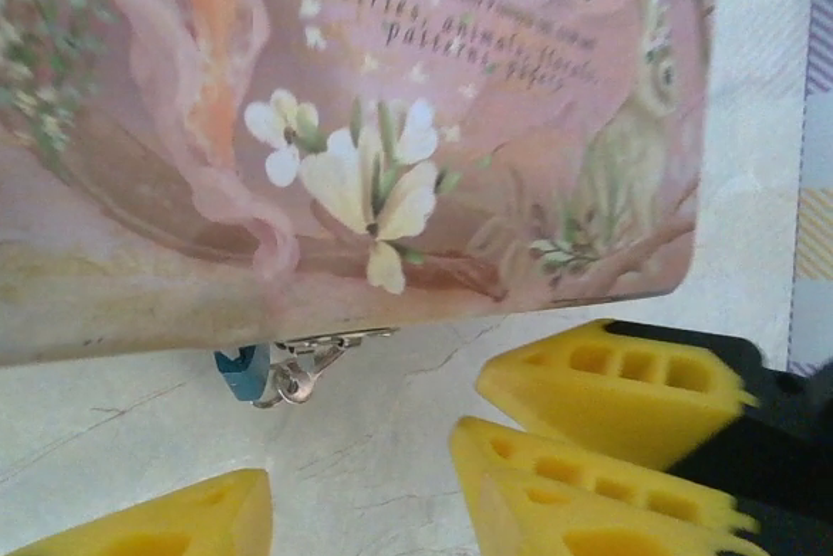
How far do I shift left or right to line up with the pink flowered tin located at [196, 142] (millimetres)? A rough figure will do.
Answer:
left by 23mm
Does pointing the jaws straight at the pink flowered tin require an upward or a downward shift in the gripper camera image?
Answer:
up
